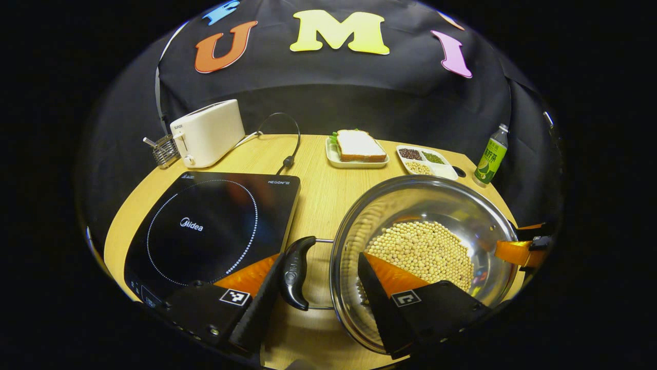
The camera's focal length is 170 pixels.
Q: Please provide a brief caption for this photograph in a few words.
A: Gripper above a tabletop cooking setup
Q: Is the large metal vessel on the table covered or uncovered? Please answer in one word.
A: Uncovered
Q: Seen from the camera, which is farther off, pixel (450, 130) or the steel pot seen at (441, 205)? Use a full sentence.
A: As for pixel (450, 130) and the steel pot seen at (441, 205), the farther away is pixel (450, 130).
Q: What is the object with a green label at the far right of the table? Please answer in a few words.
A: A bottle
